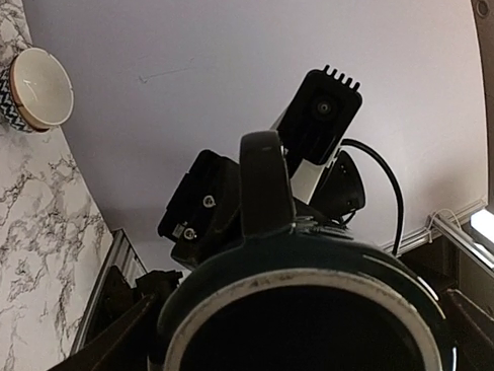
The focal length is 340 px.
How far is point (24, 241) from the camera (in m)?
0.333
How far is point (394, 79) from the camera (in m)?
0.711
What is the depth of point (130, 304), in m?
0.463
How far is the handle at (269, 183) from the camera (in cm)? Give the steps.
Real size ≈ 1.3 cm
Edges: (241, 185), (289, 182)
Size in pixels = sqrt((289 - 241)^2 + (185 - 182)^2) = 48 px
Distance = focal length * real size / size in pixels = 340 * 1.3 / 48 = 9.2 cm
